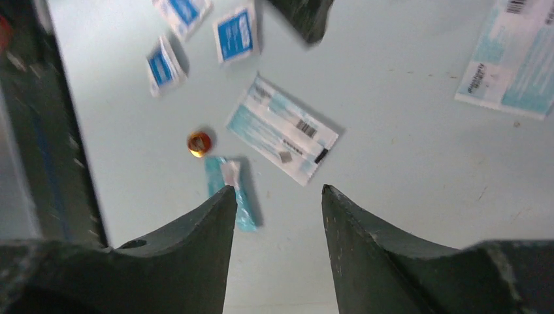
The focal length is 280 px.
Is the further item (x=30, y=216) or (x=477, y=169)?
(x=30, y=216)

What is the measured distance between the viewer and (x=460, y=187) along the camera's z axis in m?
0.226

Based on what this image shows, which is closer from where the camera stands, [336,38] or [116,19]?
[336,38]

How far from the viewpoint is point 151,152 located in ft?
1.073

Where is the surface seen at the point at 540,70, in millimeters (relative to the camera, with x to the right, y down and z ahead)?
(186, -63, 198)

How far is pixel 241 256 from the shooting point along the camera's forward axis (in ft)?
1.002

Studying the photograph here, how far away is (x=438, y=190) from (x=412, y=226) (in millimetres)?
37

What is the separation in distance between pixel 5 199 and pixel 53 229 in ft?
0.342

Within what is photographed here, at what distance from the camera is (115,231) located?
366 millimetres

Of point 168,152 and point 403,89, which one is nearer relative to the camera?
point 403,89

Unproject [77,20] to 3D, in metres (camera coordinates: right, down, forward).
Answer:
(-0.245, -0.167, 0.337)

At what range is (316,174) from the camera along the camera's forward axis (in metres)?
0.265

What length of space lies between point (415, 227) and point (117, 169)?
0.340 meters

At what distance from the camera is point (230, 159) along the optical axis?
0.293 meters

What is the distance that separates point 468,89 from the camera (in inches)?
8.44

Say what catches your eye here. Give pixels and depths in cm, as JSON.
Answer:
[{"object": "teal sachet", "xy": [215, 174], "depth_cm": 29.8}, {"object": "long white-and-teal packet", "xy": [282, 128], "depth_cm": 26.9}]

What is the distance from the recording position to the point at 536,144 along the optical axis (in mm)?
206

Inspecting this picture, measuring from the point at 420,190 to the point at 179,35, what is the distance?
27.6 centimetres
